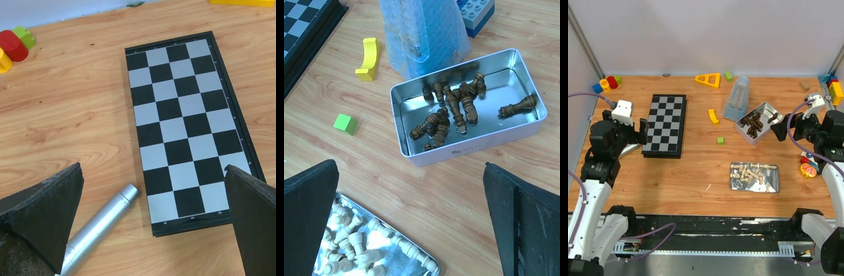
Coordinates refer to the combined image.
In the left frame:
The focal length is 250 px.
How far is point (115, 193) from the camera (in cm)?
35.5
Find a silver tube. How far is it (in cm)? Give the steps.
Pixel: (100, 224)
Endpoints: (86, 223), (103, 238)
Size in pixels = sqrt((103 - 86)**2 + (238 - 223)**2) = 23 px
True size ~ 3.0 cm
Distance from the camera = focal length * true size / size in pixels = 250 * 3.0 / 23 = 32.6 cm
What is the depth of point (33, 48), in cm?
51.6
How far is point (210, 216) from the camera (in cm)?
31.4
